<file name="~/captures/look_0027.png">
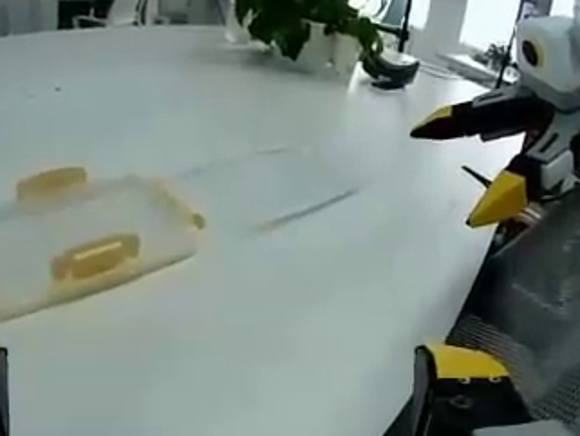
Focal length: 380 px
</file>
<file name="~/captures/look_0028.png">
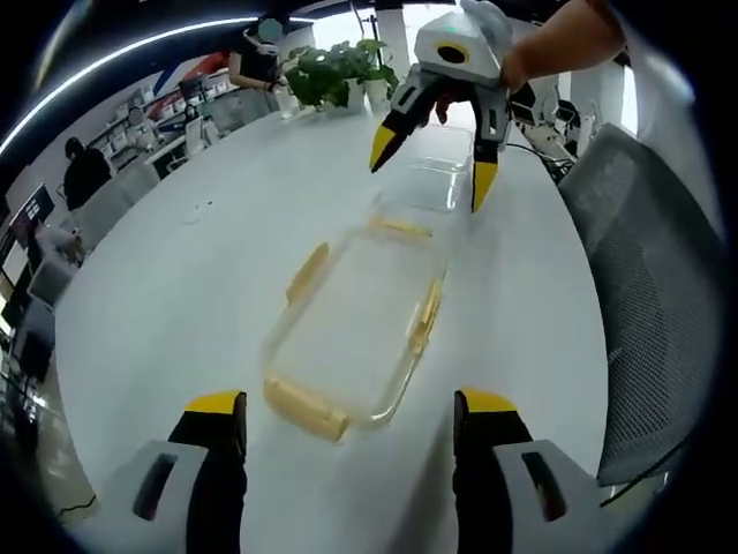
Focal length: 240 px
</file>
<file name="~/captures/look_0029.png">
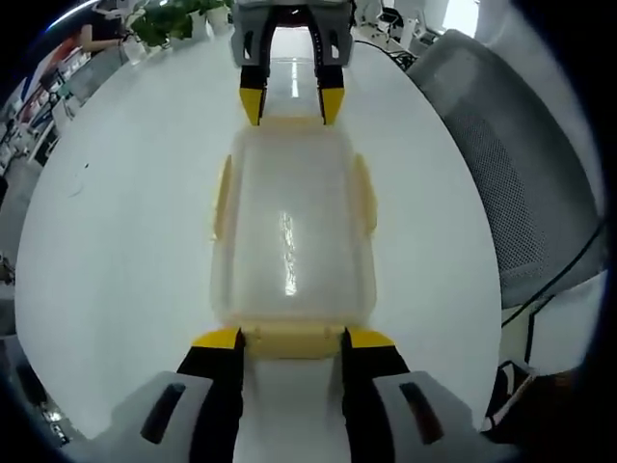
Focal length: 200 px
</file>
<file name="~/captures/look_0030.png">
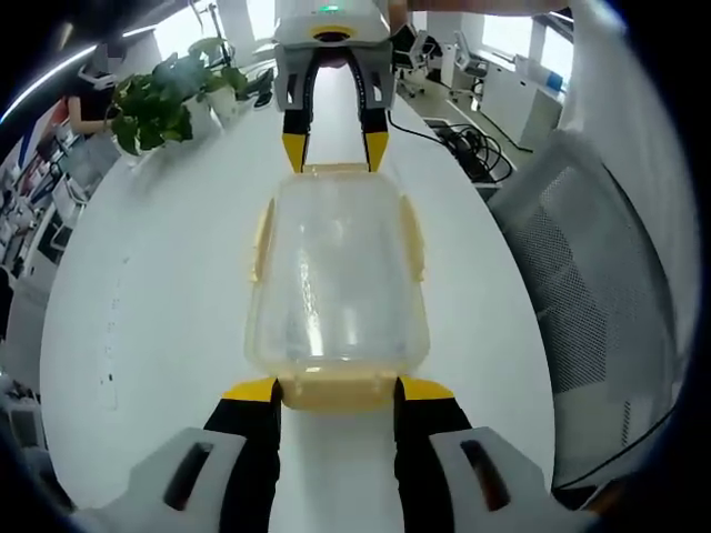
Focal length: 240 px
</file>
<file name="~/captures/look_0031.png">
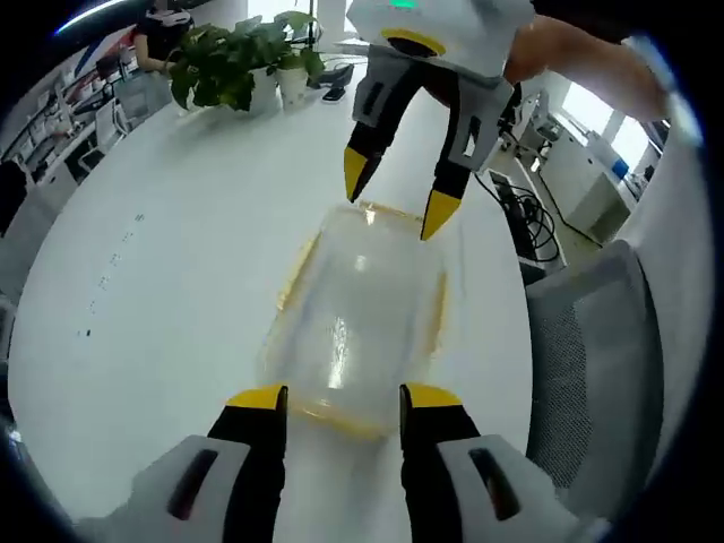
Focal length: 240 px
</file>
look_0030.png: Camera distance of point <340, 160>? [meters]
0.360 m.
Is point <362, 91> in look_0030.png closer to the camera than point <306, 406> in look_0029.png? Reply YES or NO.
NO.
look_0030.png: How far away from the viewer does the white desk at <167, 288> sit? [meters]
0.264 m.
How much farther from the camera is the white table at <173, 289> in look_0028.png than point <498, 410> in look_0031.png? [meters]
0.070 m.
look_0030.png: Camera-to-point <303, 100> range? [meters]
0.159 m.
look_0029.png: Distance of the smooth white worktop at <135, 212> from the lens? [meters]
0.168 m.
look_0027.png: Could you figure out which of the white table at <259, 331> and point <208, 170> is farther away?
Point <208, 170>.
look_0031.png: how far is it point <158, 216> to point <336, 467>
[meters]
0.427 m.
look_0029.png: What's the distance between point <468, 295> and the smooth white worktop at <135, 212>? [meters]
0.349 m.
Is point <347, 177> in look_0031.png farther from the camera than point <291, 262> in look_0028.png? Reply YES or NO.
NO.
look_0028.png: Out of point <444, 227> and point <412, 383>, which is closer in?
Point <412, 383>.
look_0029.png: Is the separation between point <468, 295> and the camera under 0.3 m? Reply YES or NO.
YES.
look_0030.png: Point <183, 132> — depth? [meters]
0.380 m.
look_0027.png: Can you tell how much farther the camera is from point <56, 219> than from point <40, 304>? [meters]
0.065 m.
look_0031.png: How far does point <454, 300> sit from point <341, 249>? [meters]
0.141 m.
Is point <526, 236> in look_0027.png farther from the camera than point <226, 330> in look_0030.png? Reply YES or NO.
YES.
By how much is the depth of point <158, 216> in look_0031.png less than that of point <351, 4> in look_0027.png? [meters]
0.490 m.
